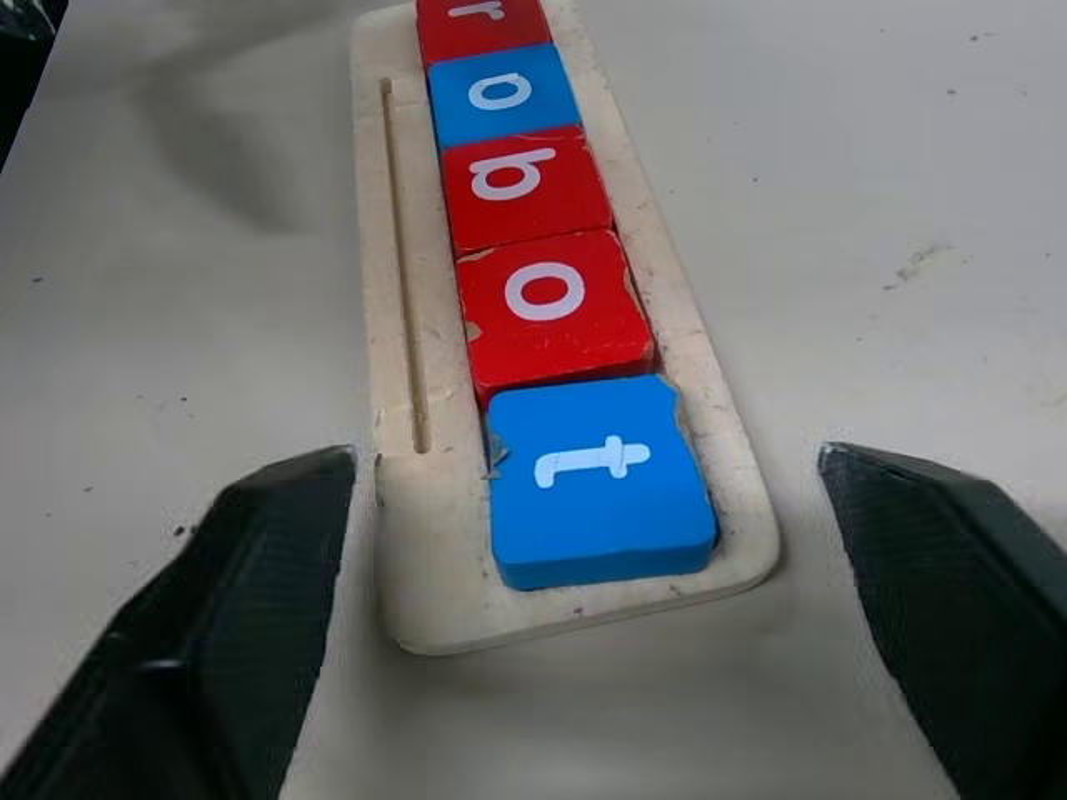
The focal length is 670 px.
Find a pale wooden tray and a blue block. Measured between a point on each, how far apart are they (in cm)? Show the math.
Pale wooden tray: at (445, 600), depth ≈ 9.8 cm
Blue block: at (597, 492), depth ≈ 9.6 cm
Offset in the image plane ≈ 2.8 cm
Depth offset = 9.8 - 9.6 = 0.2 cm
Distance = √(offset in the image plane² + depth offset²) = √(2.8² + 0.2²) = 2.8 cm
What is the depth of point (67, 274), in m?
0.147
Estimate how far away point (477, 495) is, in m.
0.106
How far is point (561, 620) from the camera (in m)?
0.094
